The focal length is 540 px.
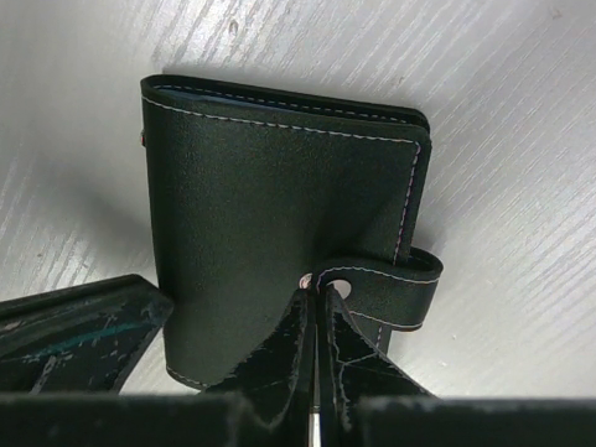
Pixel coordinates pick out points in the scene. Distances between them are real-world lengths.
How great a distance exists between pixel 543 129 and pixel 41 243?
164mm

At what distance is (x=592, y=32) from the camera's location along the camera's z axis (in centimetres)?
11.9

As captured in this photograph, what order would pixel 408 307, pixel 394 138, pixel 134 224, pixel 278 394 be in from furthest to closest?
pixel 134 224, pixel 408 307, pixel 394 138, pixel 278 394

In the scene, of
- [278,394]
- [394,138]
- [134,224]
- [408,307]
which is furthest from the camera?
[134,224]

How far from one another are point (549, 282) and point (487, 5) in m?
0.081

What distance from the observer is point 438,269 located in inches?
5.91

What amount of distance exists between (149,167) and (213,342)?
2.42 inches

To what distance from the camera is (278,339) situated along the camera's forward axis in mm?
103

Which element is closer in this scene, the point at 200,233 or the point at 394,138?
the point at 394,138

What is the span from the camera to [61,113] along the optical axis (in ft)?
0.526

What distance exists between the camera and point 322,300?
0.133 meters

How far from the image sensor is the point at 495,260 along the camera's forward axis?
15.4cm

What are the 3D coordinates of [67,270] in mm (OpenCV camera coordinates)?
(-81, 17, 193)

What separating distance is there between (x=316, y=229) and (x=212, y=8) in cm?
6.2

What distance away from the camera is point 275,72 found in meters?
0.140

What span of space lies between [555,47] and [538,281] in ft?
0.220

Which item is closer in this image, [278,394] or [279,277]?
[278,394]

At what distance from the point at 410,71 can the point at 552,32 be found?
0.033 metres

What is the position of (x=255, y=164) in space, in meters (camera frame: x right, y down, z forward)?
(-0.011, -0.015, 0.141)

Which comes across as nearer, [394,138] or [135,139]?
[394,138]

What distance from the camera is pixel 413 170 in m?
0.134

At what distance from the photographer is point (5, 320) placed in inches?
5.60

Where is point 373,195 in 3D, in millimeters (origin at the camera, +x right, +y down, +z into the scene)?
(20, -7, 139)
